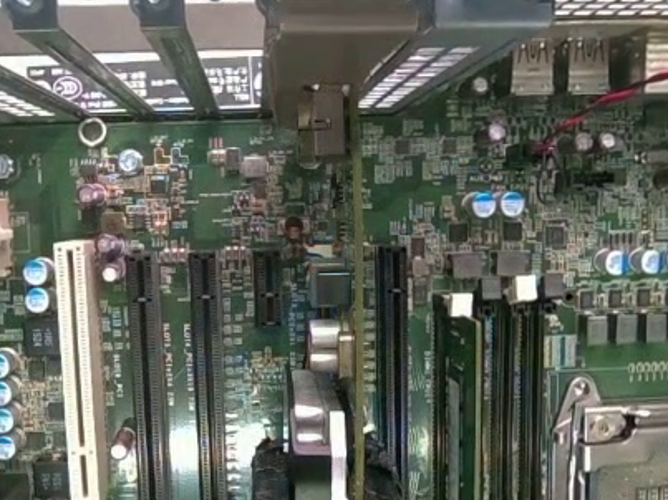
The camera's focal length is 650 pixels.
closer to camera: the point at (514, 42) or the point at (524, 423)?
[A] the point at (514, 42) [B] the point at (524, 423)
A

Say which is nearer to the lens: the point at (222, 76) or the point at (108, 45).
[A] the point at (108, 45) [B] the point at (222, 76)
A

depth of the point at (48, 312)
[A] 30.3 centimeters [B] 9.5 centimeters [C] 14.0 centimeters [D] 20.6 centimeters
D

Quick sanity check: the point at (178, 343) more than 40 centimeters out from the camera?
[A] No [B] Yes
A

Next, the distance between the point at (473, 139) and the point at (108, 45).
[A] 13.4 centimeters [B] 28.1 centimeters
A

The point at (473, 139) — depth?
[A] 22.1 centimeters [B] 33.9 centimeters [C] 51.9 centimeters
A

